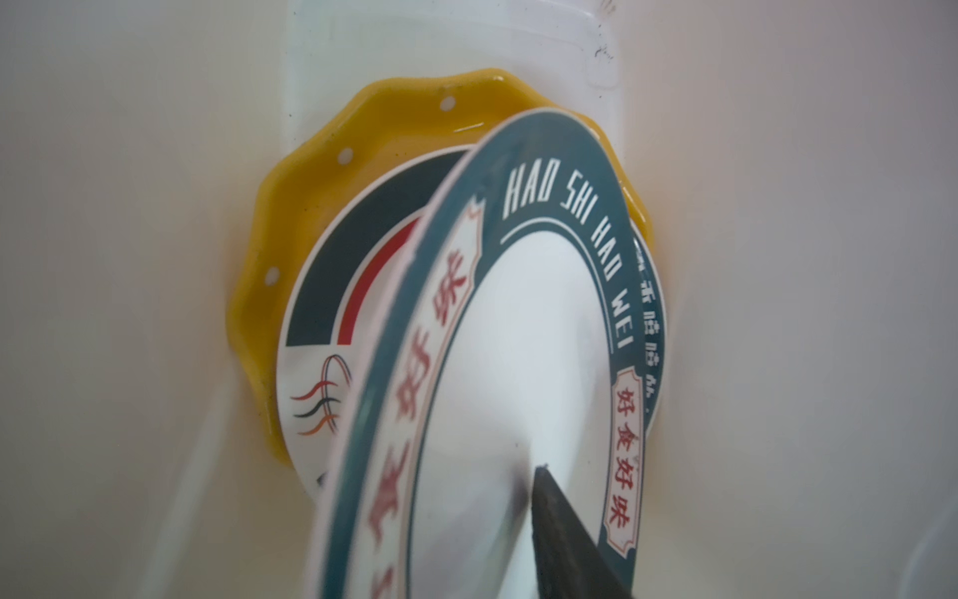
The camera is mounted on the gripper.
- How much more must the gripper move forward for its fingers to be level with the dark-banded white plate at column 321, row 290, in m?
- around 0.051 metres
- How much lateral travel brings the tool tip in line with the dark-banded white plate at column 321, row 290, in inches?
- left by 2.3 inches
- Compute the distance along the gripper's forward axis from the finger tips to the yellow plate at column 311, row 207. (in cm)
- around 7.0 centimetres
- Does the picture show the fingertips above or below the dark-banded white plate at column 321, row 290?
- below
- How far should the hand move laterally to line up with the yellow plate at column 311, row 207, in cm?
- left by 6.5 centimetres
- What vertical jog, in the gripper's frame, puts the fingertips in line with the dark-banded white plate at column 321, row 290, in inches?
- up by 1.3 inches
